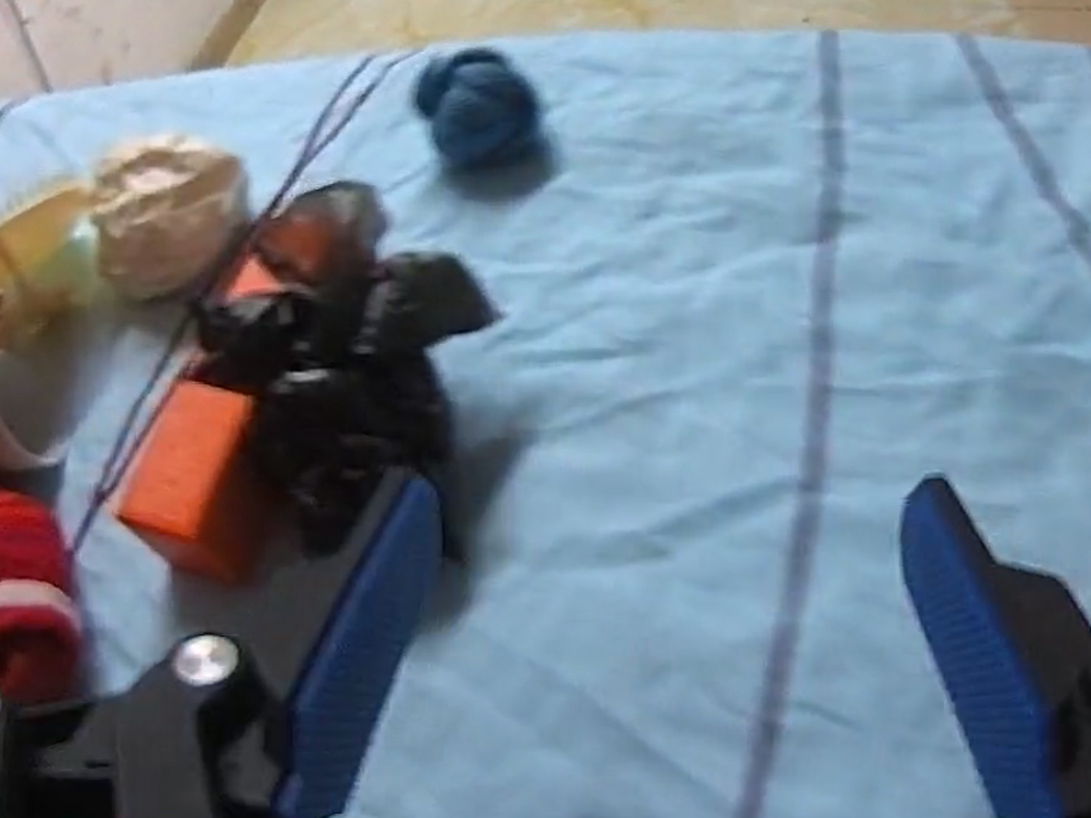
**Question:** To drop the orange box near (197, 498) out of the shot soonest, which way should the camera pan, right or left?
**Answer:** right

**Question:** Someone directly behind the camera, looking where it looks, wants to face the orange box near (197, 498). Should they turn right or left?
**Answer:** left

